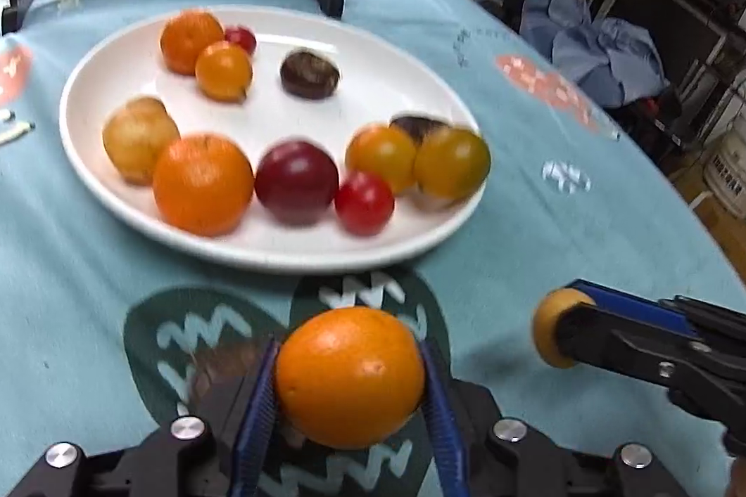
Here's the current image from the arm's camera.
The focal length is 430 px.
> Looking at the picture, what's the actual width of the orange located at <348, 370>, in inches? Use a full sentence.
The true width of the orange located at <348, 370> is 1.4 inches.
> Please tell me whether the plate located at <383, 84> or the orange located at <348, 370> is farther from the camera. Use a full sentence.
Out of the plate located at <383, 84> and the orange located at <348, 370>, the one further from the camera is the plate.
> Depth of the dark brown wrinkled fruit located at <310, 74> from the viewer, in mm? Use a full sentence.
The dark brown wrinkled fruit located at <310, 74> sits 278 millimeters from the camera.
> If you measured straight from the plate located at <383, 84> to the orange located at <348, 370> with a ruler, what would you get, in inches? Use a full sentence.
The segment joining the plate located at <383, 84> and the orange located at <348, 370> has a length of 10.6 inches.
